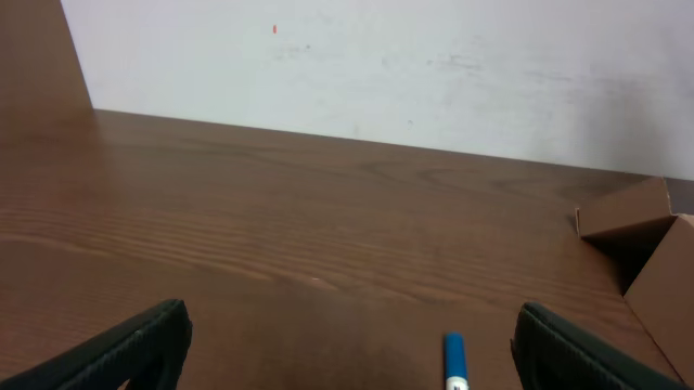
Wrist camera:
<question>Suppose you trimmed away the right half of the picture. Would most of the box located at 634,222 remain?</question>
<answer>no</answer>
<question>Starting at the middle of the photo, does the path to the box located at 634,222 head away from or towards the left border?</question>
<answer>away from</answer>
